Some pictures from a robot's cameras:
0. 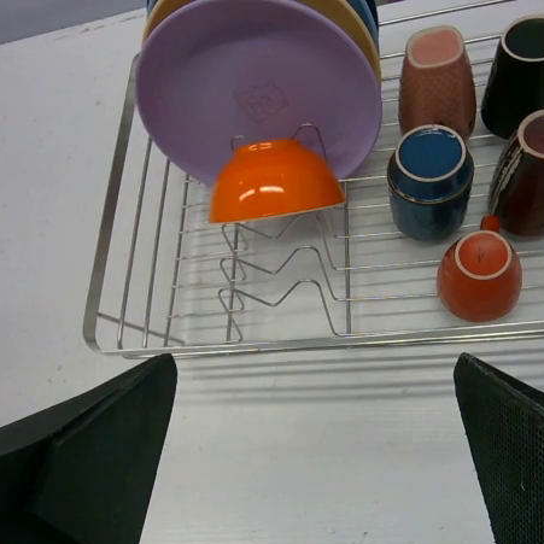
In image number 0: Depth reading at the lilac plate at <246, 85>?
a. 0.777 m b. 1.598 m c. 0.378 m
c. 0.378 m
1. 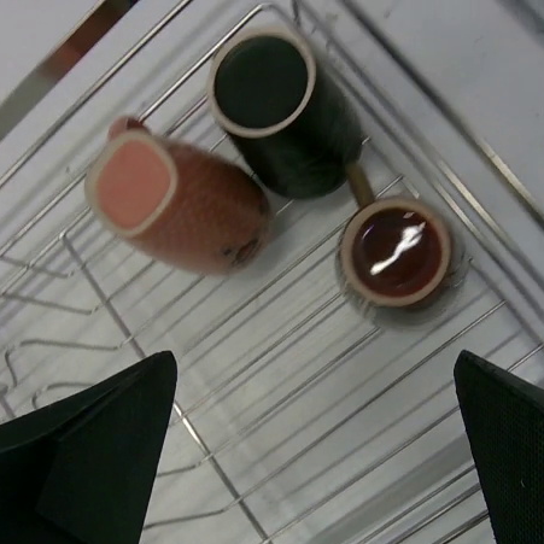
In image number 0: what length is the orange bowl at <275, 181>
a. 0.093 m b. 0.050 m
a. 0.093 m
